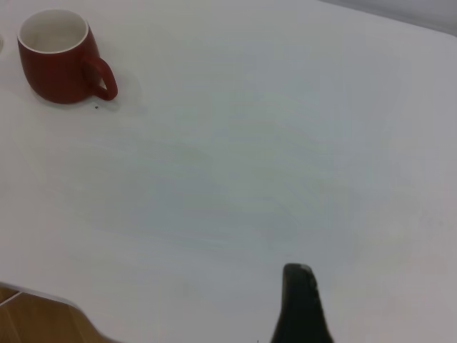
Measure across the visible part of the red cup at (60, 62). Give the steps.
True size ≈ 9.5 cm
Opposite edges: (26, 79), (96, 45)
Apparent size = sqrt((96 - 26)^2 + (79 - 45)^2) = 78 px
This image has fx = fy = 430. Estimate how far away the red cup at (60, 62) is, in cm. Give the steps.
Distance = focal length * true size / apparent size = 430 * 9.5 / 78 = 52.4 cm
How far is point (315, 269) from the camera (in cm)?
48.4
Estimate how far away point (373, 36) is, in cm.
68.9
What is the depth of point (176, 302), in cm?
45.3
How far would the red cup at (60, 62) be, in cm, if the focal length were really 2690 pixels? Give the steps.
Distance = focal length * true size / apparent size = 2690 * 9.5 / 78 = 327.6 cm
